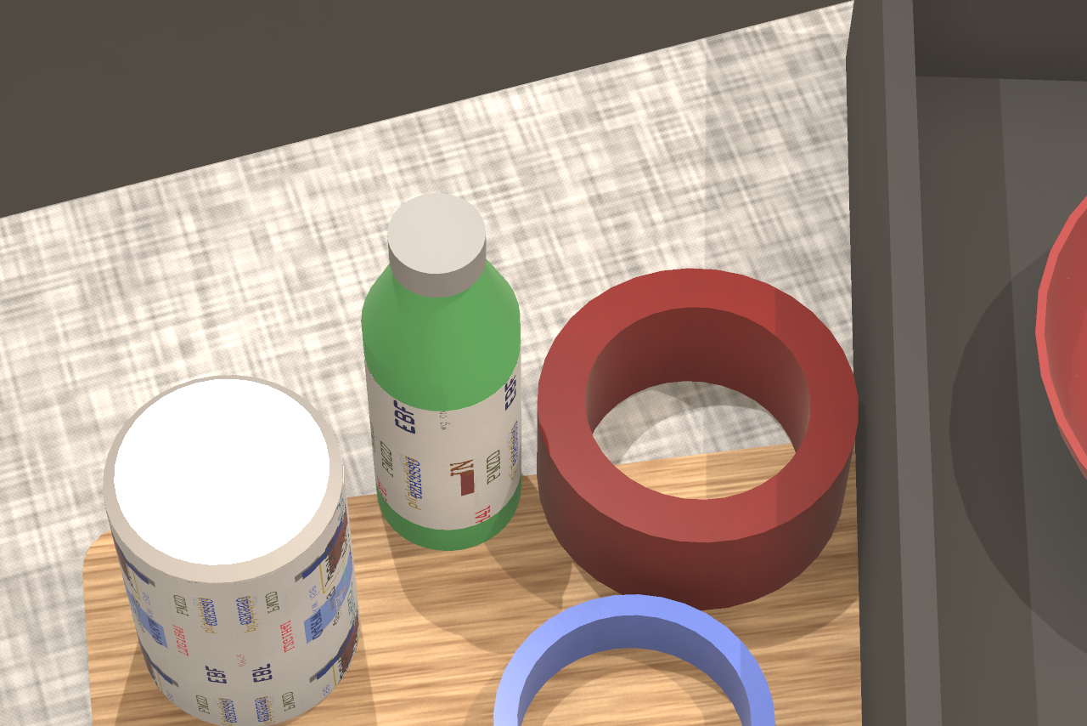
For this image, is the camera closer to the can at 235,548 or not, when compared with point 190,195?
Yes
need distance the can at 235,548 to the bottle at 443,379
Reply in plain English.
Just about 8.6 cm.
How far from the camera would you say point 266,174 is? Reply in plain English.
Close to 108.9 cm.
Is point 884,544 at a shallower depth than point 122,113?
Yes
